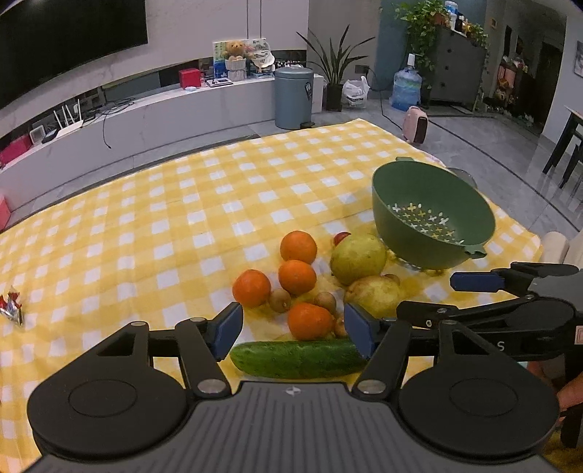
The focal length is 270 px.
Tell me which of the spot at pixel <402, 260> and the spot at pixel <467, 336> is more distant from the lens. The spot at pixel <402, 260>
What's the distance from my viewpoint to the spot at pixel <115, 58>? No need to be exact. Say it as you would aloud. One hundred eighteen centimetres
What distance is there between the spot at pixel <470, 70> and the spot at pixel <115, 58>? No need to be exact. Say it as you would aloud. Three hundred fifty-four centimetres
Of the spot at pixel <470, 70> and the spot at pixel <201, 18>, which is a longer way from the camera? The spot at pixel <470, 70>
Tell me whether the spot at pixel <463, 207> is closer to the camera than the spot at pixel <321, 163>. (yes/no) Yes
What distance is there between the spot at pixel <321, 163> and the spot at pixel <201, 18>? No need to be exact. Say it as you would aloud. One hundred sixty-seven centimetres
